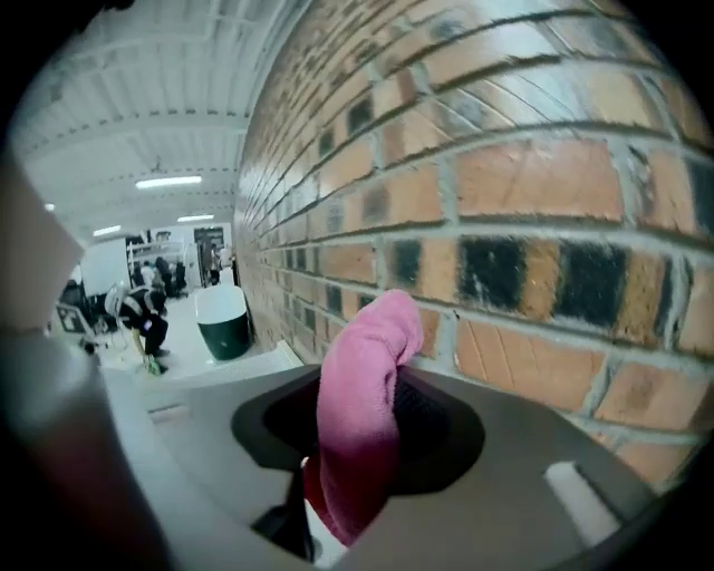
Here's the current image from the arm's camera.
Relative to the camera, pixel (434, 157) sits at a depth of 4.3 in.
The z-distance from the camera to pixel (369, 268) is 7.4 in.
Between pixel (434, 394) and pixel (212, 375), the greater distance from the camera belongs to pixel (212, 375).
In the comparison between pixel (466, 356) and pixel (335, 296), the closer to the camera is pixel (466, 356).
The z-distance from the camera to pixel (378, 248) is 6.8 in.
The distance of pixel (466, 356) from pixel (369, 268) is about 5.1 in.
